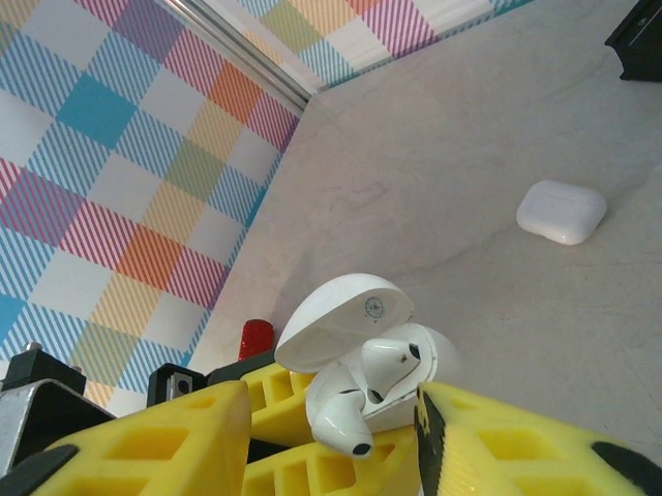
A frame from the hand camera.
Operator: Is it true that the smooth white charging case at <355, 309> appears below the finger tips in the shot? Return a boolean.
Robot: False.
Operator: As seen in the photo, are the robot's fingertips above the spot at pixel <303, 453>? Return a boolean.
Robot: True.
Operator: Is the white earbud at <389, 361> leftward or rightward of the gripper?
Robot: Right.
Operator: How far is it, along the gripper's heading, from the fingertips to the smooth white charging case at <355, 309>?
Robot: Approximately 1.1 in.
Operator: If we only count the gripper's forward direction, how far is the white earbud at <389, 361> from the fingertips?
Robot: Approximately 0.6 in.
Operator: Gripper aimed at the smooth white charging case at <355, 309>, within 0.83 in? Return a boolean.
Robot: True
